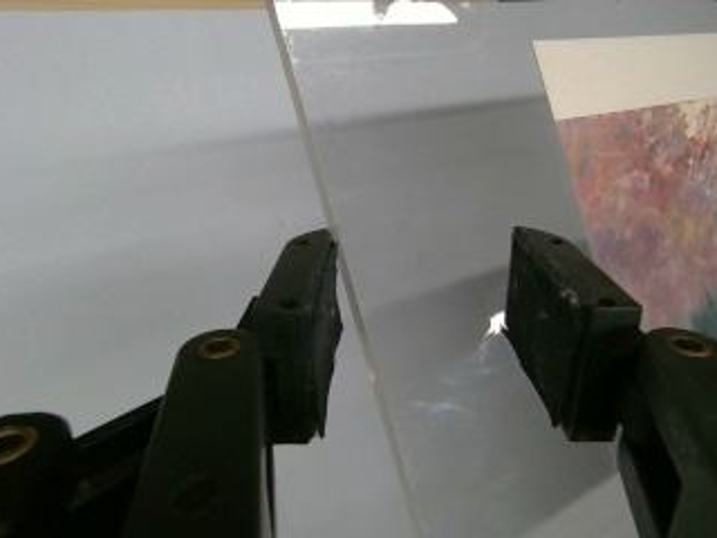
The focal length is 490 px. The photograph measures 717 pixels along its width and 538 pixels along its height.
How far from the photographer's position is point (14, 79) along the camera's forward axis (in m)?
0.194

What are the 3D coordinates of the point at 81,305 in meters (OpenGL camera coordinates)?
(-0.097, -0.013, -0.177)

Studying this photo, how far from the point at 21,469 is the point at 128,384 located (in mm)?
125

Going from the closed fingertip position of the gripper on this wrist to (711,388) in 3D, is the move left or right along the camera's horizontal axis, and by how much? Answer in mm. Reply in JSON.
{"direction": "right", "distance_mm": 28}

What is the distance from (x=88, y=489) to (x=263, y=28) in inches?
8.89

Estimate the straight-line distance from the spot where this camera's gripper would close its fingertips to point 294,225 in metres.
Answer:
0.112

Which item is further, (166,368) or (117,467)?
(166,368)

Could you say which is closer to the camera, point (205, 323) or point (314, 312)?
point (314, 312)

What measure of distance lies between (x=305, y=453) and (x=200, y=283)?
7.6 centimetres

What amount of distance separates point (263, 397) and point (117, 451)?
2.1 centimetres

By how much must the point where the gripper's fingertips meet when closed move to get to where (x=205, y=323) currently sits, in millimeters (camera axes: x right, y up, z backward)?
(-75, -19, -77)

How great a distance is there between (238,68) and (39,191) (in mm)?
98

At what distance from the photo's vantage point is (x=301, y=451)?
0.601 ft

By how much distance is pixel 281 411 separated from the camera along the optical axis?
0.263ft

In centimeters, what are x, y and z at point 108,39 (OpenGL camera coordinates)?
(-10.5, 9.7, -21.1)

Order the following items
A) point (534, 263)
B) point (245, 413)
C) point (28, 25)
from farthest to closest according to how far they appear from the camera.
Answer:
point (28, 25)
point (534, 263)
point (245, 413)

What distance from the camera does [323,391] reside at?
0.085 meters

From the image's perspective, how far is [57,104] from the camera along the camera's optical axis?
196mm

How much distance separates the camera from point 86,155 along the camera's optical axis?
0.194 m

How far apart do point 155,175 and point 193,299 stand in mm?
53

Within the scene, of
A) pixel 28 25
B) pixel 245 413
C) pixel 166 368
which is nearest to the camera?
pixel 245 413

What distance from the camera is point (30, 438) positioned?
6.2 centimetres

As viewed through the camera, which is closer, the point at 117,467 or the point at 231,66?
the point at 117,467

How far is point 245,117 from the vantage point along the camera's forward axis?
0.220 metres

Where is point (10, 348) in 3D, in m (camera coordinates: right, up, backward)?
(-0.114, -0.026, -0.166)

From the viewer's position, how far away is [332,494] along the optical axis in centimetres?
18.1

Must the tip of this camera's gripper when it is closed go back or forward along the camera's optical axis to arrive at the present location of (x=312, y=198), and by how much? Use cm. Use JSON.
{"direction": "forward", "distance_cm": 10.7}
